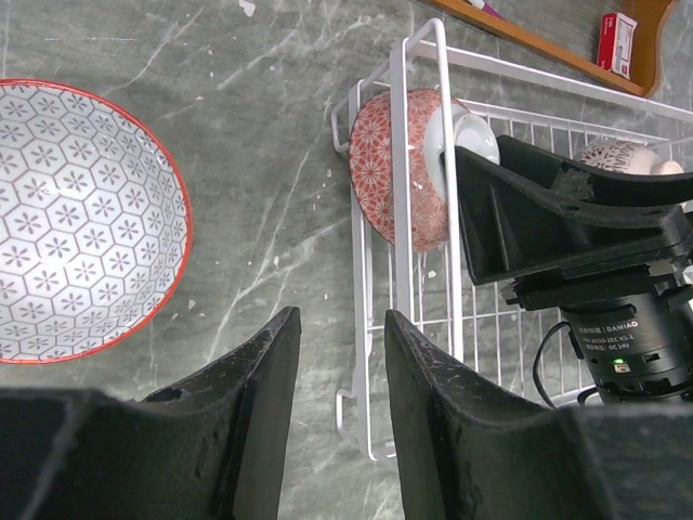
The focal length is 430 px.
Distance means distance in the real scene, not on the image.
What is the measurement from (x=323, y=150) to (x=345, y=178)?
0.029 meters

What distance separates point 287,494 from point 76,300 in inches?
8.13

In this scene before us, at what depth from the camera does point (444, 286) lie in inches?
15.22

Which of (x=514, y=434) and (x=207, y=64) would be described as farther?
(x=207, y=64)

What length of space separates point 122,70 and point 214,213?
107 millimetres

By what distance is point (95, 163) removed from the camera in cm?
21.2

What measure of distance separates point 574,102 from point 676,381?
0.383 metres

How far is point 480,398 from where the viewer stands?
0.076m

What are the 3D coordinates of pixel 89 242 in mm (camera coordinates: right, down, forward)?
(-133, -11, 219)

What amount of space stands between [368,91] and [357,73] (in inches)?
0.76

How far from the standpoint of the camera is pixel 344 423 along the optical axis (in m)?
0.336

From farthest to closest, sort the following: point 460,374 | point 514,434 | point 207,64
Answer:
point 207,64
point 460,374
point 514,434

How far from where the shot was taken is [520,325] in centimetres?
42.6

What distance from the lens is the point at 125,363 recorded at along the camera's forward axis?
0.268 metres

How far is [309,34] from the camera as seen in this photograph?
0.334 metres

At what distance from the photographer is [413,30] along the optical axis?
1.251 ft

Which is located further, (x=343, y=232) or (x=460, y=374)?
(x=343, y=232)

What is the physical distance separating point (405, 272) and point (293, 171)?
0.135 meters

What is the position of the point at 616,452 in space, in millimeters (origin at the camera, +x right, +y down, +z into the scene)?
(21, 15, 33)

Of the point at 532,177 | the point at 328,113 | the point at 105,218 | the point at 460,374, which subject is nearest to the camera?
the point at 460,374

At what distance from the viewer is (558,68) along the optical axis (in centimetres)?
47.1

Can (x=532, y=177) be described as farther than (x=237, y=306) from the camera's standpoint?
No

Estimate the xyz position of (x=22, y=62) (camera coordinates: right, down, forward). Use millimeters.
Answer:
(-192, -119, 249)
